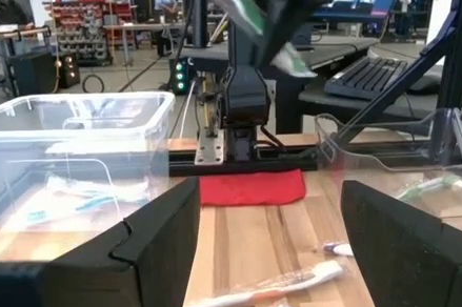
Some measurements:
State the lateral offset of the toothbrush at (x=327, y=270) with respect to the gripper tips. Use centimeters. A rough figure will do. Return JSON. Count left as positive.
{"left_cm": -8}
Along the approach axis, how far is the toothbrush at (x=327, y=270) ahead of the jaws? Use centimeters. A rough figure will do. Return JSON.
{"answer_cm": 20}
